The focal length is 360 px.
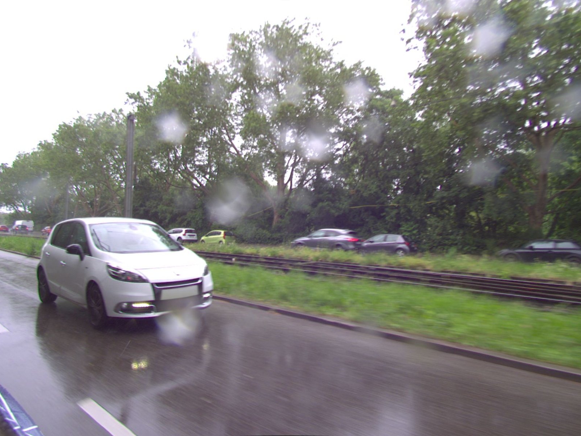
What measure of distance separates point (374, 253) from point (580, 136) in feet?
68.9

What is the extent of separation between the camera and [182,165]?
38.5 metres

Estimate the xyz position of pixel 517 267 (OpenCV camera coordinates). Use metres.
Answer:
(7.45, 1.58, 11.95)

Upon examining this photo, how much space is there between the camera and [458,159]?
1027 inches

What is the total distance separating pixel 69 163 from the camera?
176 feet

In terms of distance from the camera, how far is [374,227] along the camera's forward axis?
29.8 m

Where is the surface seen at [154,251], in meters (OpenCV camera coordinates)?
(-2.25, 0.55, 5.99)

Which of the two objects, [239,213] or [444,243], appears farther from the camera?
[239,213]

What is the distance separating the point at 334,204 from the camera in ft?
99.5

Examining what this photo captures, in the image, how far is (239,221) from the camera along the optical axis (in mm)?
39766

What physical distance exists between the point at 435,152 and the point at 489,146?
7185 millimetres

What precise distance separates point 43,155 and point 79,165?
21269mm

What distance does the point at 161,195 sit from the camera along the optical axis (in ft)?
160

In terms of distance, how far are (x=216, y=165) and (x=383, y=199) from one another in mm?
28024

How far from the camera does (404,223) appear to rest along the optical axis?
2743 centimetres

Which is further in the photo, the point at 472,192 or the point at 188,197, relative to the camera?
the point at 188,197

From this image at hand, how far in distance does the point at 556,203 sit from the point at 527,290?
23237mm

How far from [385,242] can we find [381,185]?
8393mm

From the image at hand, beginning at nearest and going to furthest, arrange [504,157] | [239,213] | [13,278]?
[13,278] < [504,157] < [239,213]

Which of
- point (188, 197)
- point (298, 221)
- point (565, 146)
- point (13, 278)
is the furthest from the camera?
point (188, 197)

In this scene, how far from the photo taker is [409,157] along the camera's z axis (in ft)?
90.9

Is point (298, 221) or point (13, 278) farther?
point (298, 221)

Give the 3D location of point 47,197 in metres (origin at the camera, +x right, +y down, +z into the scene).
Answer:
(-49.50, -4.10, 73.56)
